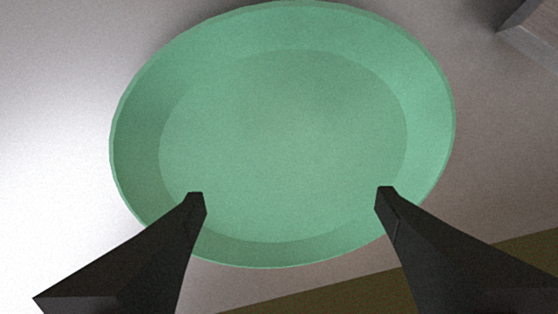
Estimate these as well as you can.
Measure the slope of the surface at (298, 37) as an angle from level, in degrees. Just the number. 31
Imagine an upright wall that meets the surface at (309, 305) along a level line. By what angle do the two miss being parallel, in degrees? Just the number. 0
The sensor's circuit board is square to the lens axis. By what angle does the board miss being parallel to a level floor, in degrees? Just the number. 39
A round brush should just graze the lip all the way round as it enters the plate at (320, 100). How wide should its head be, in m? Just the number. 0.206
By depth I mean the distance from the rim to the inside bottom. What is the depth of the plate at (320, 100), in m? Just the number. 0.013
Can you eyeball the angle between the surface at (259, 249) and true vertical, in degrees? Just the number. 59
